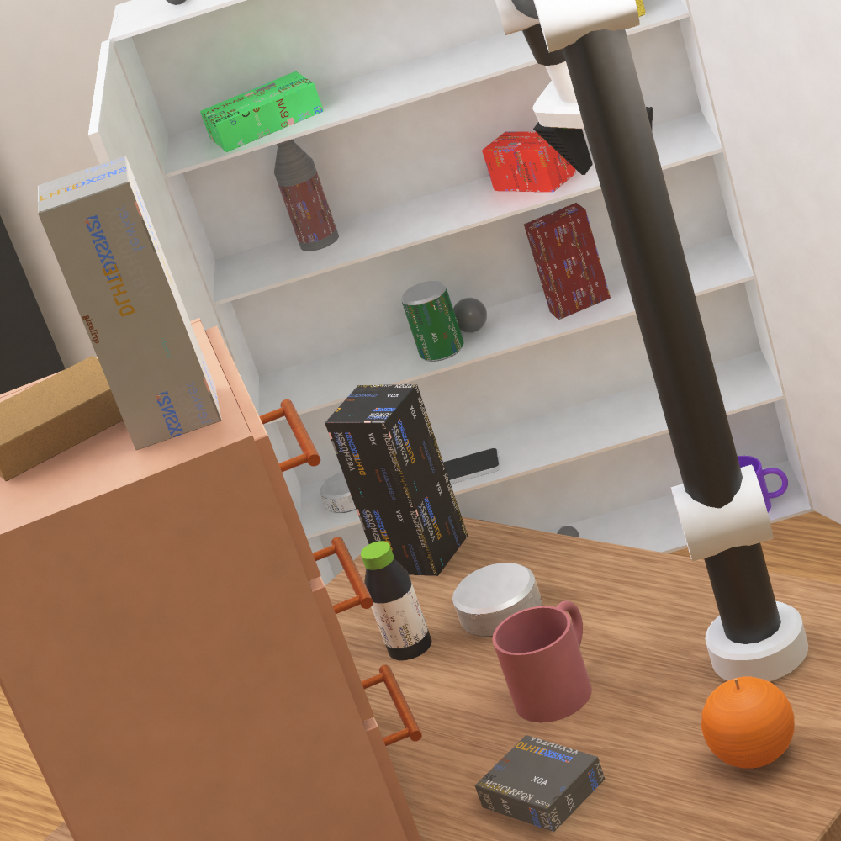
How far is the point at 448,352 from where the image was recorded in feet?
11.105

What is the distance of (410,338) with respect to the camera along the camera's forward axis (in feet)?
11.472

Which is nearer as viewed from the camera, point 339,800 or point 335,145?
point 339,800

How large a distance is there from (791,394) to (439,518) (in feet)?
4.280

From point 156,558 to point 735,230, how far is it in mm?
1925

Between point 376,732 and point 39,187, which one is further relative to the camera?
point 376,732

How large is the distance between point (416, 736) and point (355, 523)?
1613 millimetres

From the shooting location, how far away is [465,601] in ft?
6.952

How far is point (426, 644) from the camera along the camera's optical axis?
2128 millimetres

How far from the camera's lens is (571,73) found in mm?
1691

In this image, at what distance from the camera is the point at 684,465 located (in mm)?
1845

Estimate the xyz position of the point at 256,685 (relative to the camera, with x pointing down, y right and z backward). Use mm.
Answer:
(215, -133, -1735)

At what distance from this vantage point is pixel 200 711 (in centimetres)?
173.2

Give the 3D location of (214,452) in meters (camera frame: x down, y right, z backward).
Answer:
(0.025, -0.158, -1.644)

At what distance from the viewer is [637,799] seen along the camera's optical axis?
1836 millimetres

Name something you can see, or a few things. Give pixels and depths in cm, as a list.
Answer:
- box (129, 302): 163.0 cm

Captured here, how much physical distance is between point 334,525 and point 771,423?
77.2 centimetres

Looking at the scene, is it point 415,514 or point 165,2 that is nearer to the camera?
point 415,514
